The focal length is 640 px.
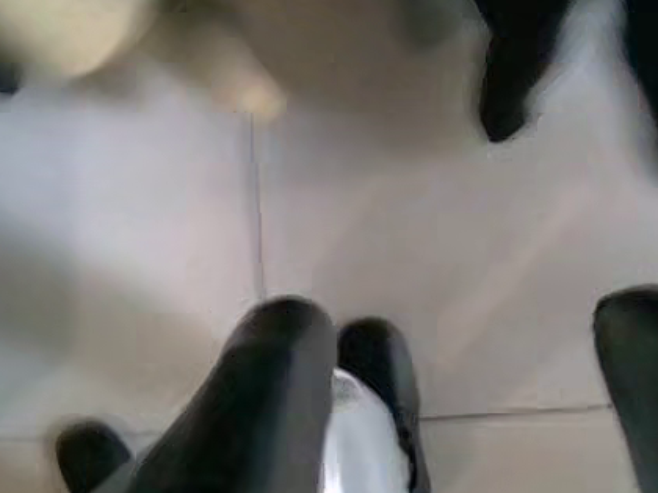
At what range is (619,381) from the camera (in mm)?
91

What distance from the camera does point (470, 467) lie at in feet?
1.861

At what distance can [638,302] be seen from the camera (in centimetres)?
8.9

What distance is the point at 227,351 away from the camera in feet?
0.286

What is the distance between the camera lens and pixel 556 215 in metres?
0.556

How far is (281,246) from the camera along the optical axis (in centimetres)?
59.4

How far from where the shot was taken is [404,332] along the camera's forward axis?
578mm

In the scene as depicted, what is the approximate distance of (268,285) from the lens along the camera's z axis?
59.6 cm

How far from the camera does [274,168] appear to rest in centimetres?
59.7
